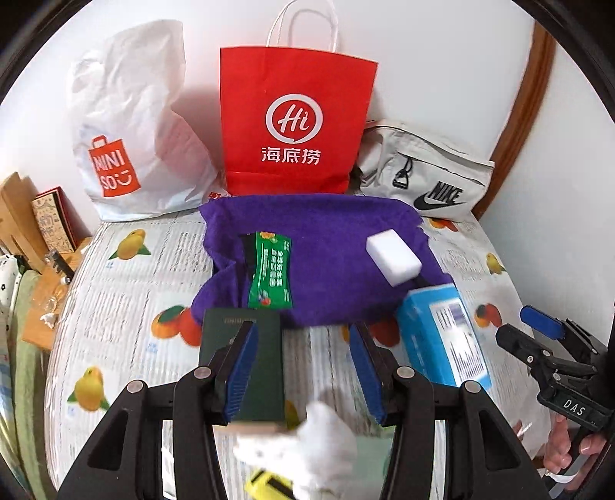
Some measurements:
Q: Estimate the distance between the camera and point <376, 155>. (in centimetres)
A: From the lens, point <376, 155> is about 39.9 cm away.
Q: what depth is the green packet at <270, 275> at
(in centimetres)
A: The green packet at <270, 275> appears at a camera distance of 31.1 cm.
Q: please estimate depth for point <370, 167>
(in centimetres)
A: The scene depth at point <370, 167> is 41.0 cm.
Q: How far into the scene is point <129, 210>, counting from the camera, in centimetres?
A: The scene depth at point <129, 210> is 31.7 cm.
Q: What distance is there between the green packet at <270, 275> and point <376, 155>, in centimetres?
A: As the crow flies, the green packet at <270, 275> to point <376, 155> is 30.1 cm.
Q: I need the actual distance from point <373, 217> to point <370, 167>, not the on-screen one. (in centimetres)
A: Measured in 3D, the distance from point <373, 217> to point <370, 167> is 9.8 cm.
